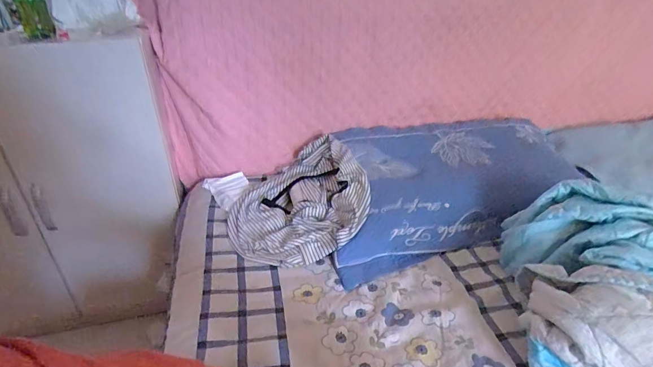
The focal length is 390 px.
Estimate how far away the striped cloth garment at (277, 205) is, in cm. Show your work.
Opposite edges: (227, 233), (368, 179)
Physical span ≈ 36.2 cm
Span in the image = sqrt((368 - 227)^2 + (233 - 179)^2) = 151 px
Distance from the camera = focal length * physical span / span in the image = 390 * 36.2 / 151 = 93.5 cm
